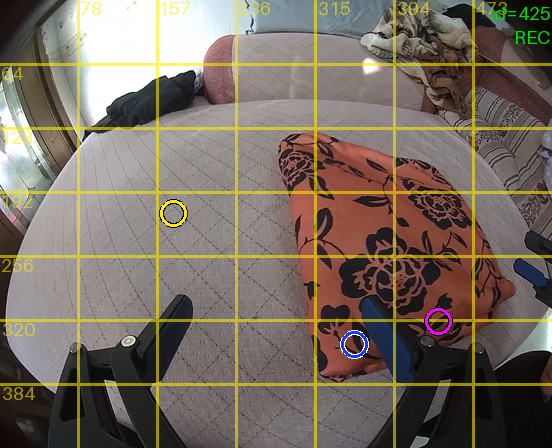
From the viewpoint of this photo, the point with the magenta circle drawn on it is 10.5cm away.
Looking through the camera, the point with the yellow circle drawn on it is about 23.7cm away.
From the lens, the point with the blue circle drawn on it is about 10.9cm away.
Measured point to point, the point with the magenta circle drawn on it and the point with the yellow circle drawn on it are 28.2cm apart.
